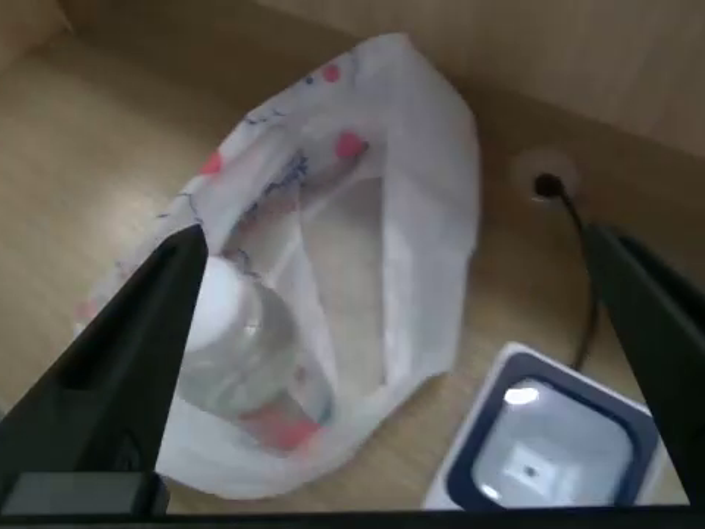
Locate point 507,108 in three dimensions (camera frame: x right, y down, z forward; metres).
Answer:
(0.145, -0.146, 0.443)

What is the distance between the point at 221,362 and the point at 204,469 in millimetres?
108

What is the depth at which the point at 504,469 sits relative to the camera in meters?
0.234

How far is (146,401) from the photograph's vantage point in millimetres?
82

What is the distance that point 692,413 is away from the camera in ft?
0.256

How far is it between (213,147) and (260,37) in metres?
0.169

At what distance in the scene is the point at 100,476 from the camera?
0.060 metres

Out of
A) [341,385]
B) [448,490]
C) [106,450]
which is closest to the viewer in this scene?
[106,450]

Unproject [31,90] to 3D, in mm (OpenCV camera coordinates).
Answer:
(-358, -194, 527)

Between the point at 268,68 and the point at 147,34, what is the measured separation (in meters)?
0.174

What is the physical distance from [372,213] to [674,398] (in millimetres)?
313

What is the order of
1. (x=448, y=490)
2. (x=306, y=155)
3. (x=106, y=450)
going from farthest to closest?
1. (x=306, y=155)
2. (x=448, y=490)
3. (x=106, y=450)

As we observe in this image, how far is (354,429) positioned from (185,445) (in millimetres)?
87

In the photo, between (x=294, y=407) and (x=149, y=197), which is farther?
(x=149, y=197)

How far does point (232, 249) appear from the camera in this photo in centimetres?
37.4

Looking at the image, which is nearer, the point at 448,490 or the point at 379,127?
the point at 448,490

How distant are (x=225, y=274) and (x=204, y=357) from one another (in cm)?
2.8

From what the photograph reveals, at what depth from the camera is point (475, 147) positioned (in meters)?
0.350

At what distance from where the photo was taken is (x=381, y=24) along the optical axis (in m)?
0.482

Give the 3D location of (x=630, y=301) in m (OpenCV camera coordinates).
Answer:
(0.056, 0.008, 0.096)

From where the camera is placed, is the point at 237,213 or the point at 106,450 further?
the point at 237,213

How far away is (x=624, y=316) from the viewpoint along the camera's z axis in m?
0.098

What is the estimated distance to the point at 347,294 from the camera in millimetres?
354
